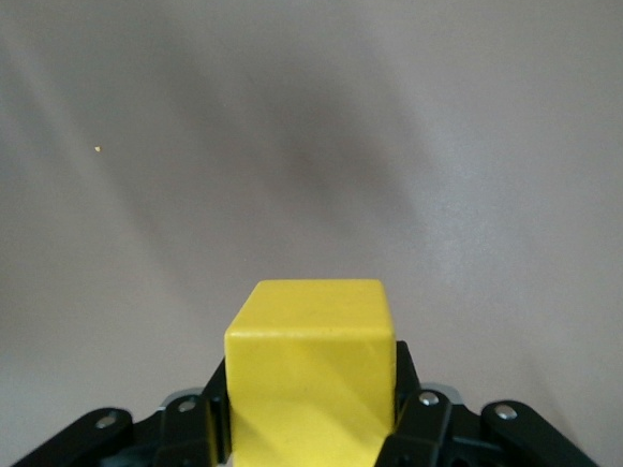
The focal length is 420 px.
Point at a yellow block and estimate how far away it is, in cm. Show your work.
Location: (311, 344)
Edge pixels: (226, 373), (395, 373)
Size in pixels = 395 − 226 = 169 px
True size ≈ 5.0 cm
Distance from the camera = focal length × true size / size in pixels = 420 × 5.0 / 169 = 12.4 cm
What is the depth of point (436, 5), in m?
0.35
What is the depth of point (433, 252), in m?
0.38
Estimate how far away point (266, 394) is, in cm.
12.4
